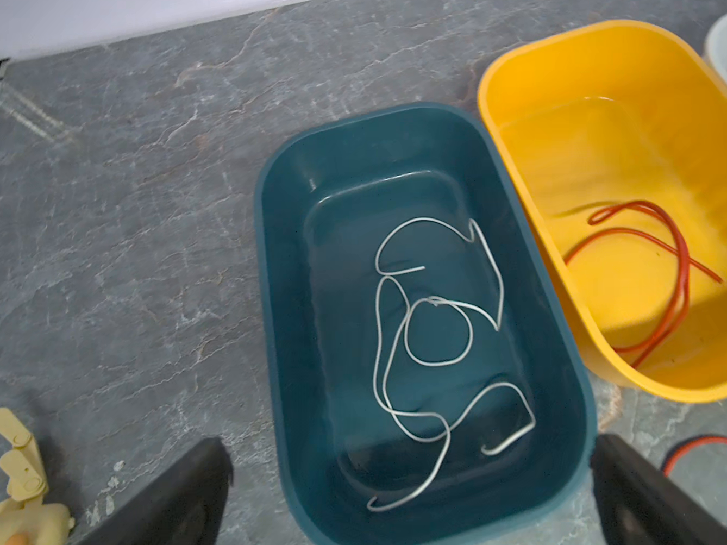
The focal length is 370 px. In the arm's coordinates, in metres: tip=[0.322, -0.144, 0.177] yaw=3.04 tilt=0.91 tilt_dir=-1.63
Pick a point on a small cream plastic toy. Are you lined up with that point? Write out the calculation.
Small cream plastic toy: pixel (24, 527)
Going straight down, the gripper lands at: (411, 447)
Gap right in the picture ≈ -0.228 m
Gap up in the picture ≈ -0.036 m
Picture right, in the arm's axes = (cos(yaw), sin(yaw)) = (cos(3.04), sin(3.04)) = (-0.995, 0.101)
Picture up, in the arm's axes = (-sin(yaw), cos(yaw)) = (-0.101, -0.995)
Move = gap right × picture right + gap up × picture up = -0.228 × (-0.995, 0.101) + (-0.036) × (-0.101, -0.995) = (0.230, 0.013) m
New position = tip + move = (0.322, -0.144) + (0.230, 0.013) = (0.552, -0.131) m
Length of the move = √(0.230² + 0.013²) = 0.230 m
Lined up (within 0.02 m)? 0.230 ≥ 0.02, so no
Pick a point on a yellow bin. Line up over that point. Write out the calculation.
Yellow bin: pixel (610, 117)
Going straight down, the gripper lands at: (411, 447)
Gap right in the picture ≈ 0.179 m
Gap up in the picture ≈ 0.242 m
Picture right, in the arm's axes = (cos(yaw), sin(yaw)) = (cos(3.04), sin(3.04)) = (-0.995, 0.101)
Picture up, in the arm's axes = (-sin(yaw), cos(yaw)) = (-0.101, -0.995)
Move = gap right × picture right + gap up × picture up = 0.179 × (-0.995, 0.101) + 0.242 × (-0.101, -0.995) = (-0.203, -0.223) m
New position = tip + move = (0.322, -0.144) + (-0.203, -0.223) = (0.119, -0.367) m
Length of the move = √((-0.203)² + (-0.223)²) = 0.302 m
Lined up before moving (within 0.02 m)? 0.302 ≥ 0.02, so no
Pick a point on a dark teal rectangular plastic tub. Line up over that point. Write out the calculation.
Dark teal rectangular plastic tub: pixel (386, 167)
Going straight down, the gripper lands at: (411, 447)
Gap right in the picture ≈ -0.017 m
Gap up in the picture ≈ 0.195 m
Picture right, in the arm's axes = (cos(yaw), sin(yaw)) = (cos(3.04), sin(3.04)) = (-0.995, 0.101)
Picture up, in the arm's axes = (-sin(yaw), cos(yaw)) = (-0.101, -0.995)
Move = gap right × picture right + gap up × picture up = -0.017 × (-0.995, 0.101) + 0.195 × (-0.101, -0.995) = (-0.003, -0.196) m
New position = tip + move = (0.322, -0.144) + (-0.003, -0.196) = (0.319, -0.340) m
Length of the move = √((-0.003)² + (-0.196)²) = 0.196 m
Lined up before moving (within 0.02 m)? 0.196 ≥ 0.02, so no
